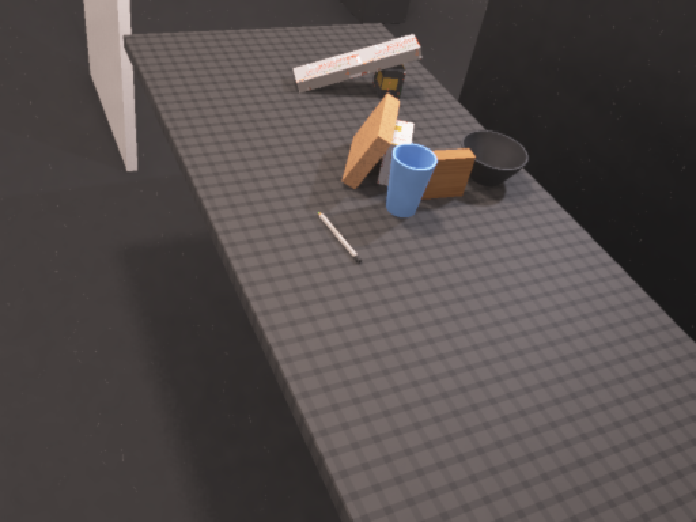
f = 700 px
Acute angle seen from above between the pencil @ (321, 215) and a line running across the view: 57 degrees
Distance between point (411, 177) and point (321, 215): 14.9 cm
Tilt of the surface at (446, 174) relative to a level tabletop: 90 degrees
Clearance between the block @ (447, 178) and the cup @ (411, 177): 1.0 cm
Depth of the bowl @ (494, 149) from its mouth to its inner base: 5.0 cm
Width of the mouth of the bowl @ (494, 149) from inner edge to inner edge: 11.2 cm
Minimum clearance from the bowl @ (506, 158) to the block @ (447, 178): 1.4 cm
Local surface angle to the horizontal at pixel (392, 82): 90 degrees
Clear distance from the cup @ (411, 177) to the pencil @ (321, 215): 10.7 cm
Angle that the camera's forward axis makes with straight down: 48 degrees
